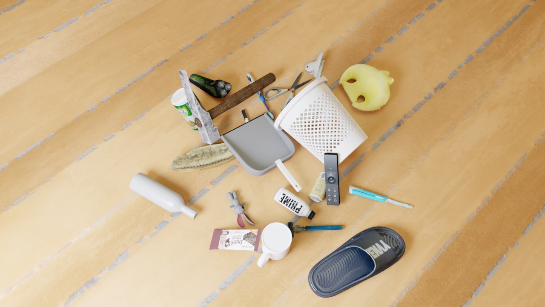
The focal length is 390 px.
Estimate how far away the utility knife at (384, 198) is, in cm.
107.1
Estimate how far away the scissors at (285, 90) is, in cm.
121.4
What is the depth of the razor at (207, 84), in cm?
119.6
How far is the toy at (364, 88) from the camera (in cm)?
119.8
